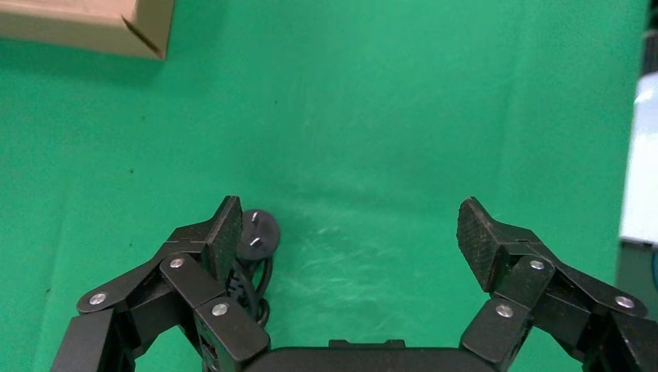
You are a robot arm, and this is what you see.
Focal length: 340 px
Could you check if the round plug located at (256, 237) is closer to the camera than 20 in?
yes
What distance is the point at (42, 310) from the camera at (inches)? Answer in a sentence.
From the lens, the point at (42, 310) is about 10.4 in away.
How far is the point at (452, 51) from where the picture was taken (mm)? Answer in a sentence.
The z-distance from the camera to the point at (452, 51) is 280 mm.
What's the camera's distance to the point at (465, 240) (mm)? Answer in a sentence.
Seen from the camera, the point at (465, 240) lies at a depth of 150 mm.
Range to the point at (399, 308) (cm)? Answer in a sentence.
From where the picture was taken, the point at (399, 308) is about 27.5 cm away.
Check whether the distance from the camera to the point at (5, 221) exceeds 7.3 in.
yes
